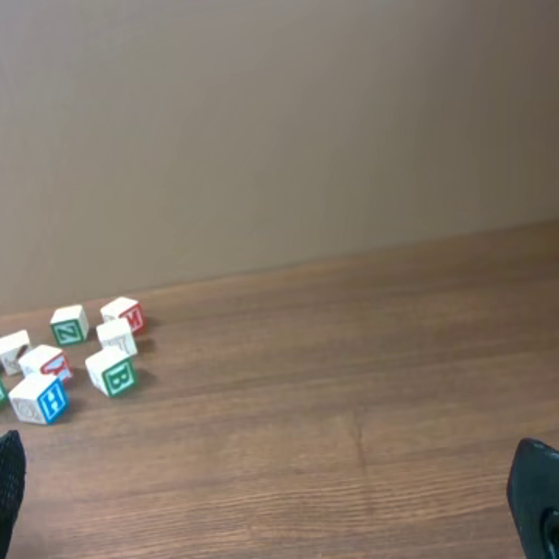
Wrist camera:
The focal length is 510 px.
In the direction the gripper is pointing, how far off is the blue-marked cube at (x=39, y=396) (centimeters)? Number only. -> 26.3
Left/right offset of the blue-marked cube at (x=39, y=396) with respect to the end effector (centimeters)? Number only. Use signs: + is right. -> -18.9
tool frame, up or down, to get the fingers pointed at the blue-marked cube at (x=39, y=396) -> down
